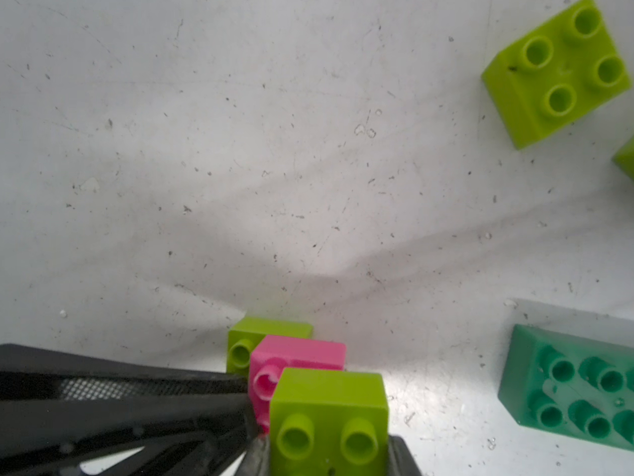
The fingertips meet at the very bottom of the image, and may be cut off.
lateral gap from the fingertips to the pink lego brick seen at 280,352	Left 0.02m
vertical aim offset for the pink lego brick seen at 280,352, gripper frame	Up 0.01m
